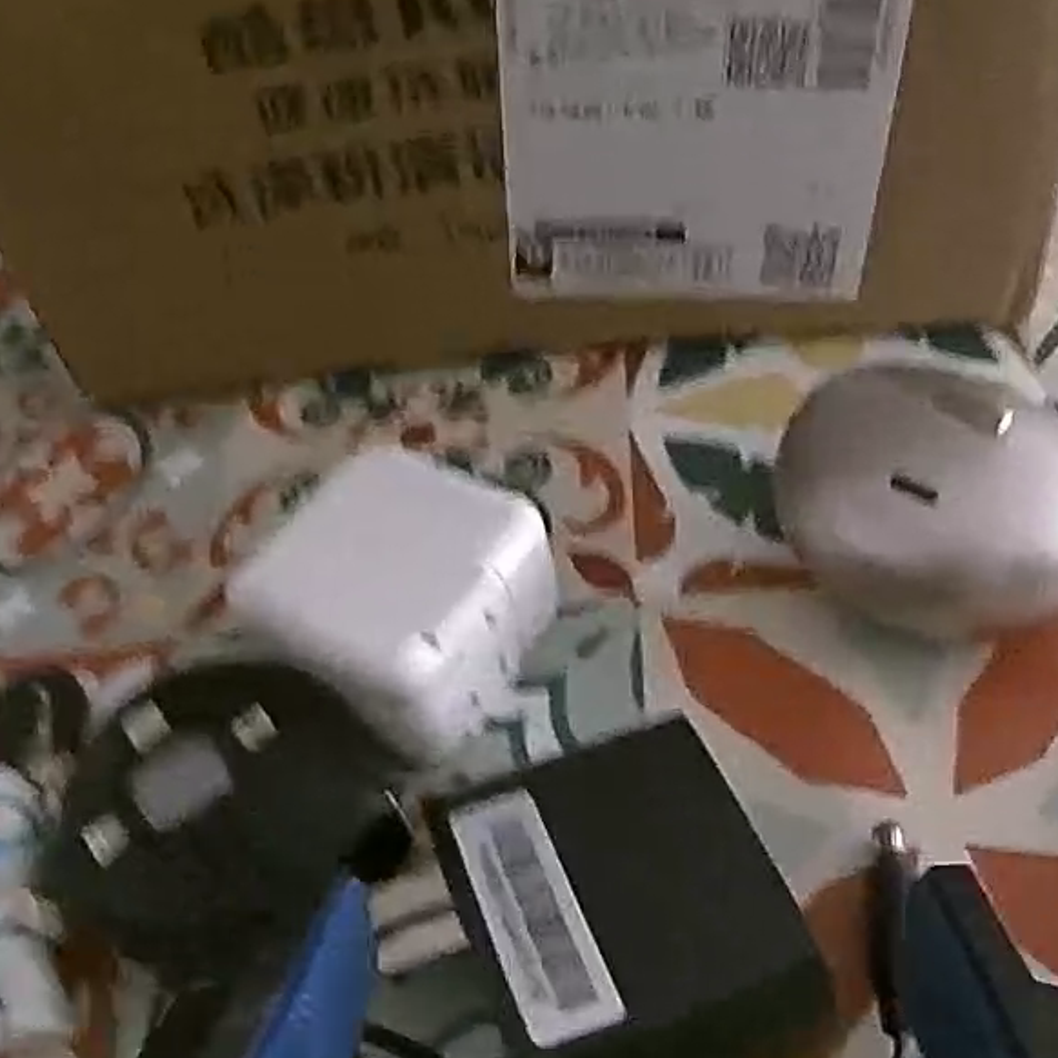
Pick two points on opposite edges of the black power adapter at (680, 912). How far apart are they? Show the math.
Actual size ~ 3.7 cm
Endpoints: (500, 976), (780, 878)
Apparent size = sqrt((780 - 500)**2 + (976 - 878)**2) = 297 px
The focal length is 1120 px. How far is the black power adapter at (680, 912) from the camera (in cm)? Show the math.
Depth = focal length * actual size / apparent size = 1120 * 3.7 / 297 = 14.0 cm
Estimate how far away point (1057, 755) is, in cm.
17.8
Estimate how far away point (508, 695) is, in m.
0.197
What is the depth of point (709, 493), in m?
0.221
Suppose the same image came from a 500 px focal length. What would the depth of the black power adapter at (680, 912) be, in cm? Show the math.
Depth = focal length * actual size / apparent size = 500 * 3.7 / 297 = 6.2 cm
